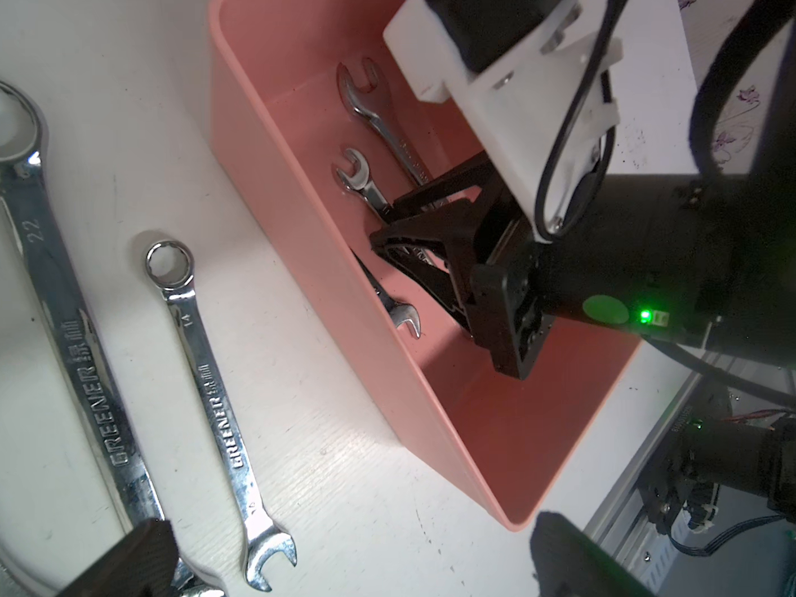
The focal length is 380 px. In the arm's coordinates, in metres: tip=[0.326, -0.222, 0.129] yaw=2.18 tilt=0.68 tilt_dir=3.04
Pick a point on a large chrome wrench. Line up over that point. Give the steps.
Large chrome wrench: pixel (8, 164)
Where the gripper would land: (253, 427)
Error right in the image ≈ -0.098 m
Error up in the image ≈ 0.110 m
Image right, in the arm's axes = (cos(yaw), sin(yaw)) = (cos(2.18), sin(2.18)) = (-0.572, 0.820)
Image up, in the arm's axes = (-sin(yaw), cos(yaw)) = (-0.820, -0.572)
Move = error right × image right + error up × image up = -0.098 × (-0.572, 0.820) + 0.110 × (-0.820, -0.572) = (-0.034, -0.143) m
Goal = tip + move = (0.326, -0.222) + (-0.034, -0.143) = (0.292, -0.365) m
Length of the move = √((-0.034)² + (-0.143)²) = 0.147 m
Lined up before moving (within 0.02 m)? 0.147 ≥ 0.02, so no
